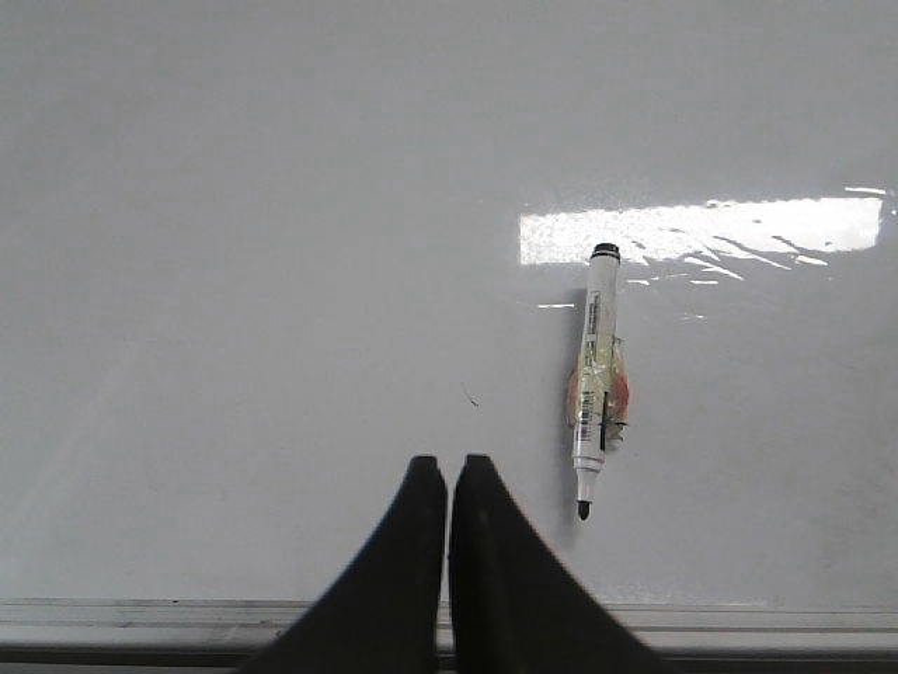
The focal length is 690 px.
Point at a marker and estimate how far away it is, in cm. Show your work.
Position in the image: (599, 316)
Opposite edges: (584, 519), (604, 243)
Apparent size = √((604 - 584)² + (519 - 243)²) = 277 px
Actual size ≈ 13.6 cm
Depth = focal length · actual size / apparent size = 690 · 13.6 / 277 = 33.9 cm
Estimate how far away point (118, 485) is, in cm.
33.3
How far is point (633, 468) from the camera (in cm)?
33.4
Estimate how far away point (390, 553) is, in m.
0.082
